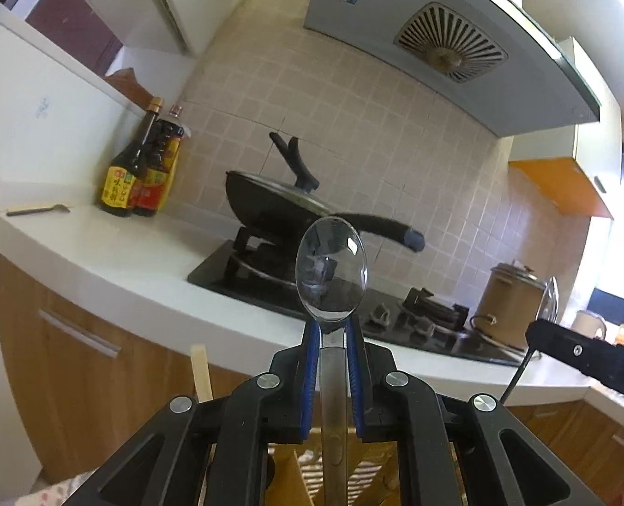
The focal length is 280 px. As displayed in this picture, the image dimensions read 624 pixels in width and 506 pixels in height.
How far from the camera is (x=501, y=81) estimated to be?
2.107ft

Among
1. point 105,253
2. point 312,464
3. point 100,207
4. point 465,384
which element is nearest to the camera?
point 312,464

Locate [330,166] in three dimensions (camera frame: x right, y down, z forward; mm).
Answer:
(55, -273, 866)

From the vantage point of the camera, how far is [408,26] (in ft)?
2.04

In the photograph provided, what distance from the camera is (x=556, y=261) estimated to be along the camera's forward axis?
1.06 m

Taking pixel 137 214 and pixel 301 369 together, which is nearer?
pixel 301 369

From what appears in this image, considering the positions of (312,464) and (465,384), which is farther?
(465,384)

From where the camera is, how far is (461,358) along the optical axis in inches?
17.79

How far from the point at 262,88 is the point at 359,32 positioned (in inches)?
14.80

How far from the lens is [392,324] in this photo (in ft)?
1.69

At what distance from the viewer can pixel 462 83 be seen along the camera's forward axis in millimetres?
777

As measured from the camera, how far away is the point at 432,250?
968 mm

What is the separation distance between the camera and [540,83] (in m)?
0.52

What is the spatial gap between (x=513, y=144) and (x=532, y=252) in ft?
1.73

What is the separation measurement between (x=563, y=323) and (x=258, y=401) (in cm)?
153.4

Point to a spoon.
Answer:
[331,273]

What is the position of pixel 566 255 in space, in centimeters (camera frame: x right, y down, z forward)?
(127.0, 1.0, 100.3)

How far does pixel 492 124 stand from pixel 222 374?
1203 mm
